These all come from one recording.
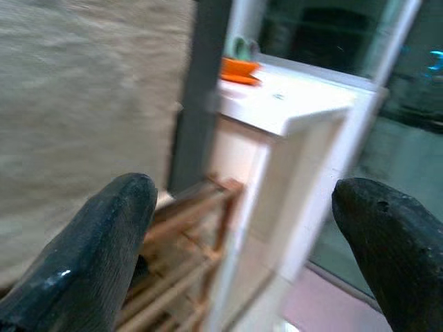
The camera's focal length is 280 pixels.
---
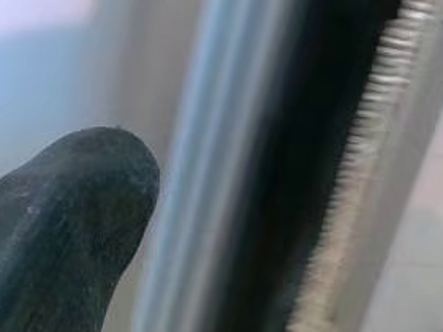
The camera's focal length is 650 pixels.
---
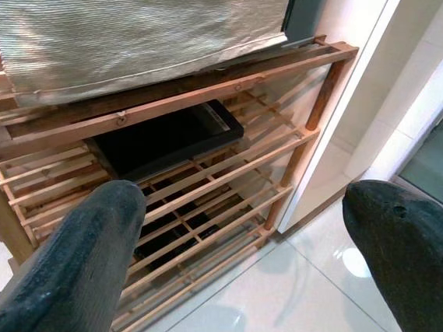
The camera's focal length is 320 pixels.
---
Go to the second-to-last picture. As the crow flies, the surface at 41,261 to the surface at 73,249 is 0.6 cm.
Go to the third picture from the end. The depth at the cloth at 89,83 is 24.9 cm.
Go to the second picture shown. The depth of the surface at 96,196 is 8.2 cm.
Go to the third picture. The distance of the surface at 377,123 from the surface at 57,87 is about 84.4 cm.
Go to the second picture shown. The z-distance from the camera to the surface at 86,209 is 8.0 cm.
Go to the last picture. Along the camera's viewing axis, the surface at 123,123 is 30.9 cm out.
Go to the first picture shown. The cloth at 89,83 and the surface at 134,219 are 21.1 cm apart.
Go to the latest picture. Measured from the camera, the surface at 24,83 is 24.2 cm away.
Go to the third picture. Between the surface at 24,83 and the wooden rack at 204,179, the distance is 35.3 cm.
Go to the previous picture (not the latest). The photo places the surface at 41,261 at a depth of 7.2 cm.
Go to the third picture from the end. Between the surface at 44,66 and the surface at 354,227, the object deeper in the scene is the surface at 44,66.
